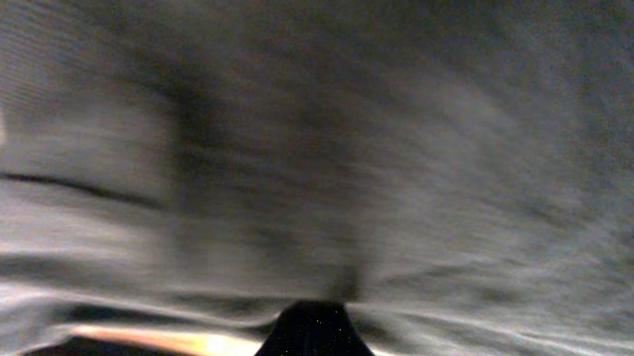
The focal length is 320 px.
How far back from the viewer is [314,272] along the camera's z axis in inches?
2.75

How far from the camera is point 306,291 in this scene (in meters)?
0.075

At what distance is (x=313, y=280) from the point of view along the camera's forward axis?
72mm

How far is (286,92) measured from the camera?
1.69 inches

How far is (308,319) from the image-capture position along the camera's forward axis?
67mm

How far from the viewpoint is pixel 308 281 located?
0.072m
